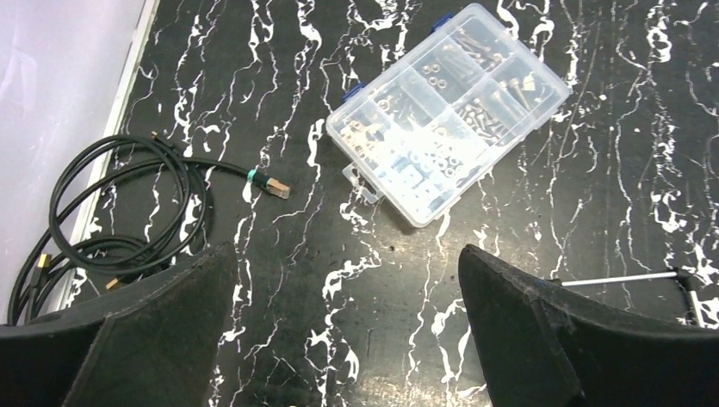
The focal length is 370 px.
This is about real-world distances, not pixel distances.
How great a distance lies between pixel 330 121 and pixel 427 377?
0.823 ft

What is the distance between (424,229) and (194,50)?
0.314 m

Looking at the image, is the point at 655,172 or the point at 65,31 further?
the point at 655,172

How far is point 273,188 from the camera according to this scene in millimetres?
364

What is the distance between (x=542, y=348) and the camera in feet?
0.280

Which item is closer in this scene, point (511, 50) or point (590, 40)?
point (511, 50)

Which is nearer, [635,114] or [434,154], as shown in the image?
[434,154]

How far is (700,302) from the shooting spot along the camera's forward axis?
1.178 feet

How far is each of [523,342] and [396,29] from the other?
39.4 cm

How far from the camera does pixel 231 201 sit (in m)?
0.368

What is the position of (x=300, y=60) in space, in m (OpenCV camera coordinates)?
(-0.064, -0.155, 0.402)

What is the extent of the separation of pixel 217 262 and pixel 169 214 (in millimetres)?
274

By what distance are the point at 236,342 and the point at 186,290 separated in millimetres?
267

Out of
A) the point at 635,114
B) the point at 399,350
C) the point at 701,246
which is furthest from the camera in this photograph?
the point at 635,114

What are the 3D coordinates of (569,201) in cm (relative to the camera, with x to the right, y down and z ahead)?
(21.2, -0.2, 37.7)

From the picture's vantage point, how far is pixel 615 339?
0.062 metres

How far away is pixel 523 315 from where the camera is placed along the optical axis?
94mm

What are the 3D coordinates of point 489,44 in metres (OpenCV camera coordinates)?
(0.127, -0.156, 0.366)

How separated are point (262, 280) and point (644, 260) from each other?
14.70 inches

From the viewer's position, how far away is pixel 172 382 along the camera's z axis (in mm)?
96

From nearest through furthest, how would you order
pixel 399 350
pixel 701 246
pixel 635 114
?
pixel 399 350
pixel 701 246
pixel 635 114

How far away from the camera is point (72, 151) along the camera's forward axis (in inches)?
14.81

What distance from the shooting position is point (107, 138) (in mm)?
359
